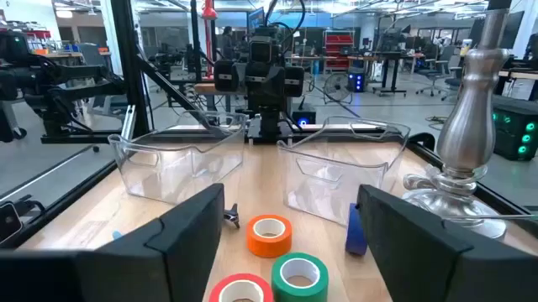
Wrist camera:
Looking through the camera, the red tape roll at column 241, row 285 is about 28 centimeters away.
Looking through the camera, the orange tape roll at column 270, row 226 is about 37 centimeters away.
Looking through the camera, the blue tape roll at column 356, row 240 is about 33 centimeters away.
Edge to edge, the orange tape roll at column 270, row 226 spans 6 centimeters.
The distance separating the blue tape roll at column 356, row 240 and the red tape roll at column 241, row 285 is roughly 15 centimeters.
